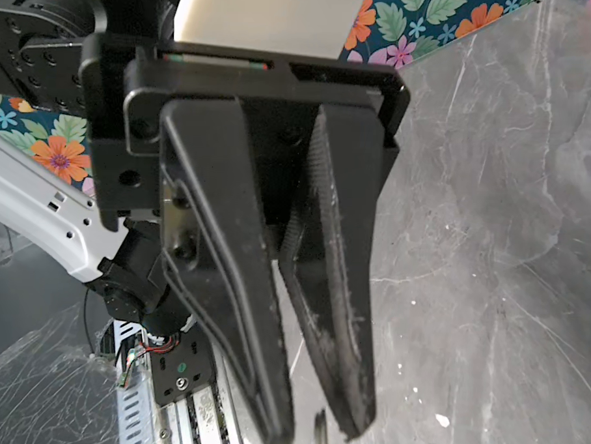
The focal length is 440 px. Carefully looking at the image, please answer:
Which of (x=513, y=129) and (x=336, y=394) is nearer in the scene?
(x=336, y=394)

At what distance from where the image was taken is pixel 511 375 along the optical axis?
406 millimetres

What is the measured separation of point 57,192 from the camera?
1.361 ft

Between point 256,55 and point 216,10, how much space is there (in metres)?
0.017

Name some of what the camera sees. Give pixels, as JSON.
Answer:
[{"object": "split ring", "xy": [319, 441]}]

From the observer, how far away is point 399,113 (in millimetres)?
154

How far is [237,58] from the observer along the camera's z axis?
0.437ft

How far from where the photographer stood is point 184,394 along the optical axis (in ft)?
1.602

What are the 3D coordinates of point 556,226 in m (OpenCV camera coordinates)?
(0.297, 0.005, 0.482)

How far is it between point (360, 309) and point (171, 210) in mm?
66

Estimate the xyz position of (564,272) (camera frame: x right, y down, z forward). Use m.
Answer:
(0.286, 0.051, 0.448)

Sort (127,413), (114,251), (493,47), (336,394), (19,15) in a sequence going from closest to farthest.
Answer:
(336,394)
(19,15)
(114,251)
(127,413)
(493,47)

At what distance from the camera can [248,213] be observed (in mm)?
109

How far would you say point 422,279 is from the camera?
49.4 centimetres

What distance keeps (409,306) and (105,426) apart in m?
0.362

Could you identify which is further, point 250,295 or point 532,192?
point 532,192

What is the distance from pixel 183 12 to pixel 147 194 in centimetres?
5.6

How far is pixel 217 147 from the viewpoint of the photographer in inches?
4.42
